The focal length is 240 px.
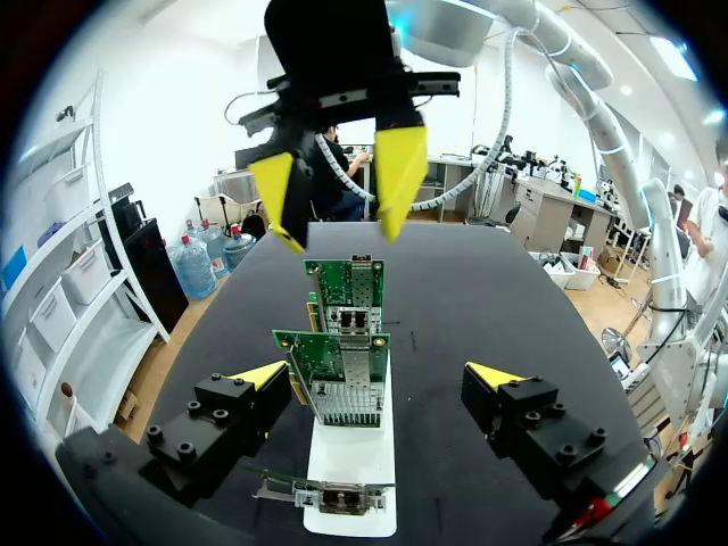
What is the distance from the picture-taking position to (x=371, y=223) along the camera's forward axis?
2.065 feet

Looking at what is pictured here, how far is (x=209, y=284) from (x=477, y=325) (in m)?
1.849

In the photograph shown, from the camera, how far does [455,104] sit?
219.0 cm

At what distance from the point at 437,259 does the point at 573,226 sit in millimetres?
2066

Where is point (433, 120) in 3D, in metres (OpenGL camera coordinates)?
(0.693, 1.872, -2.325)

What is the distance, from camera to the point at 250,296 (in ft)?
1.239

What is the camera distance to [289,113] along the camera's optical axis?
115mm

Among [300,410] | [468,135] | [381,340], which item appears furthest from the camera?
[468,135]

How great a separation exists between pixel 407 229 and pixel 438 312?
0.308m

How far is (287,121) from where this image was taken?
0.376ft

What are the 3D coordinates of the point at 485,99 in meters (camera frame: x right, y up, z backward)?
(1.343, 2.187, -2.091)

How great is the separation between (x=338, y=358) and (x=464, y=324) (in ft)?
0.827

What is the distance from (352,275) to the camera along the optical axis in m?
0.185

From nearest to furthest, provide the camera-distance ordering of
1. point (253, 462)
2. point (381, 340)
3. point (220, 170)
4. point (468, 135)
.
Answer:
point (381, 340)
point (253, 462)
point (220, 170)
point (468, 135)

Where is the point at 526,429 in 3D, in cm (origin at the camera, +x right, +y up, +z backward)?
(4.5, -4.5, -5.0)

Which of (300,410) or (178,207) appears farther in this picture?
(178,207)

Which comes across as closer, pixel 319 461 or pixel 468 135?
pixel 319 461

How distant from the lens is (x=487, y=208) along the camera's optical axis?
2228mm

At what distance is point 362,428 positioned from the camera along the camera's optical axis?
8.05 inches

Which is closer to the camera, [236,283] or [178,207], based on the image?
[236,283]

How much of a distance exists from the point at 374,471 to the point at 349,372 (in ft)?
0.405

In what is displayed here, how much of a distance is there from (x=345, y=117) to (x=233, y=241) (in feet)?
5.248

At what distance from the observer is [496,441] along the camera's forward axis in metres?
0.064
